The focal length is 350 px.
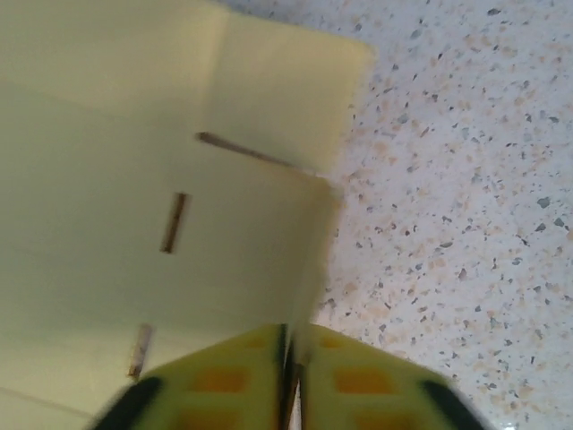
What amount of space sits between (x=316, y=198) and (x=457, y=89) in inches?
2.52

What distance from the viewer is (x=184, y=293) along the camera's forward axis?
0.118m

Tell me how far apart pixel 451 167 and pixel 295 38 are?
2.78 inches

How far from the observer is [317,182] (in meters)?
0.119

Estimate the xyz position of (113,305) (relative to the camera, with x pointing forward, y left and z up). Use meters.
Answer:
(0.118, 0.059, -0.031)

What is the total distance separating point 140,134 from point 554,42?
0.149 metres

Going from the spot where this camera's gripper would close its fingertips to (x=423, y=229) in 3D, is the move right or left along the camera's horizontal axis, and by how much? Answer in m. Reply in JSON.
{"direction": "right", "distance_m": 0.046}

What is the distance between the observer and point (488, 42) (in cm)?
12.3

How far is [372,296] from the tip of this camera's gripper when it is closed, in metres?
0.040

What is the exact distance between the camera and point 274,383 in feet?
0.200

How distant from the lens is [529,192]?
12.1cm

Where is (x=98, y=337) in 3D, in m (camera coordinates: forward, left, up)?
(0.119, 0.064, -0.042)

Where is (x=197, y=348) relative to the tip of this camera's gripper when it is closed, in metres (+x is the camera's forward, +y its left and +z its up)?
(0.024, 0.031, -0.011)

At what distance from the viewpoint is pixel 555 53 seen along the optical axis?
0.123 meters

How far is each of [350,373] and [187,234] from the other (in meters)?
0.072

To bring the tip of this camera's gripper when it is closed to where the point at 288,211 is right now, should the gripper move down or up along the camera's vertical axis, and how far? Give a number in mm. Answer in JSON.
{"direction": "up", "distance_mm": 35}

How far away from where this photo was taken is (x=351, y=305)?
0.397 ft

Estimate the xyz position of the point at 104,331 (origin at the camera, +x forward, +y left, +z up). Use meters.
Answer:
(0.118, 0.062, -0.040)

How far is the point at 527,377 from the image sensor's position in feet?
0.393

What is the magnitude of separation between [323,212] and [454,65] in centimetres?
7.0

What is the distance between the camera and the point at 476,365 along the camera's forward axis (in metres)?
0.120
